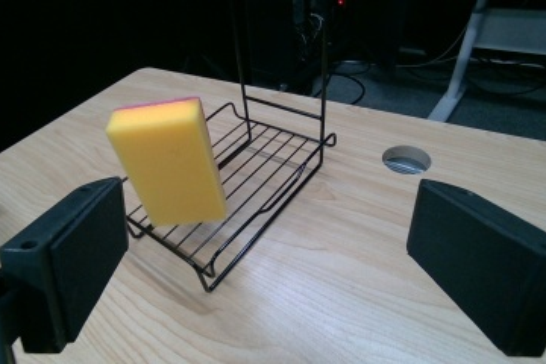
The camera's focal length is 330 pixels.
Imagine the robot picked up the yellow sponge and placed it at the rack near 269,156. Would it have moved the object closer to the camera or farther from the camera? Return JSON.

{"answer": "farther"}

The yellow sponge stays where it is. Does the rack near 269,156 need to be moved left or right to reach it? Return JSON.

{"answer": "left"}

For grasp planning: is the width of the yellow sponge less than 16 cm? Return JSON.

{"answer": true}

